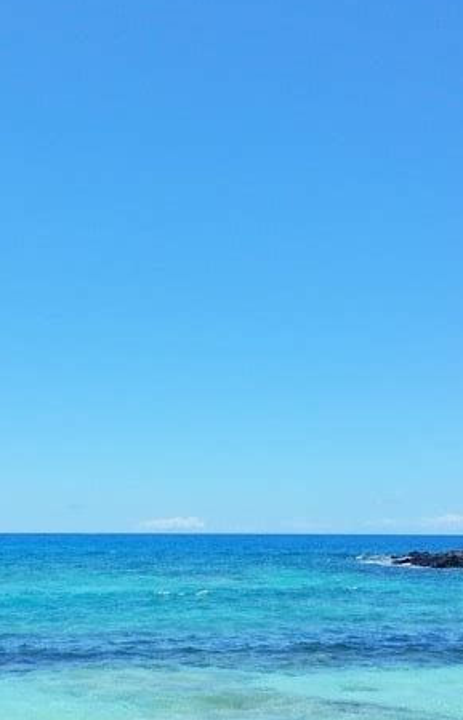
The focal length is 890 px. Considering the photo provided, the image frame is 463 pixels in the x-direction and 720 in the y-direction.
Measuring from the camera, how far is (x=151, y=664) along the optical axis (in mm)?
24996

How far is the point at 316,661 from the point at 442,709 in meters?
6.87

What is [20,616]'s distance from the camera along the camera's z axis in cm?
3637

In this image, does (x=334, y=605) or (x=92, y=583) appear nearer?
(x=334, y=605)

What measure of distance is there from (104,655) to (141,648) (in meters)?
1.78

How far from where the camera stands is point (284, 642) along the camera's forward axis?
3024 cm

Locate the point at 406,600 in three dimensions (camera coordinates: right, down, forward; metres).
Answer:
(9.53, 13.23, 47.80)

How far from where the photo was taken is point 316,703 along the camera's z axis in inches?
794

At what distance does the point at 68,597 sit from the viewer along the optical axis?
150 ft

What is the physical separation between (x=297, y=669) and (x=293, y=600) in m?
22.1

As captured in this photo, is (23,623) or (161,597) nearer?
(23,623)

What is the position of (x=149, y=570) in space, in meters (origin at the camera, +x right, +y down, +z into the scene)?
(-7.08, 18.40, 75.36)

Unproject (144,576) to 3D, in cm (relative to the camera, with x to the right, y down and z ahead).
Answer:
(-656, 1660, 6594)

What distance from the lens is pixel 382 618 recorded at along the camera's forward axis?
3859 cm

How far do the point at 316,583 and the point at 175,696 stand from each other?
41708mm

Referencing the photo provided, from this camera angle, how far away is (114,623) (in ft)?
114

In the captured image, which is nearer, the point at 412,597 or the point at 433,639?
the point at 433,639

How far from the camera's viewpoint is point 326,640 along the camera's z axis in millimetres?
30773

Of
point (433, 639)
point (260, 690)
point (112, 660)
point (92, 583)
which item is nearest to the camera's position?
point (260, 690)

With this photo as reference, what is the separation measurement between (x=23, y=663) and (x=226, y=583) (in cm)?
3639

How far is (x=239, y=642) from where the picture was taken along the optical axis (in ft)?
98.5

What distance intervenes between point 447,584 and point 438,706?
4222 cm

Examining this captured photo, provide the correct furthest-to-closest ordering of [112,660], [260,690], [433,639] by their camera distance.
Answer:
[433,639], [112,660], [260,690]
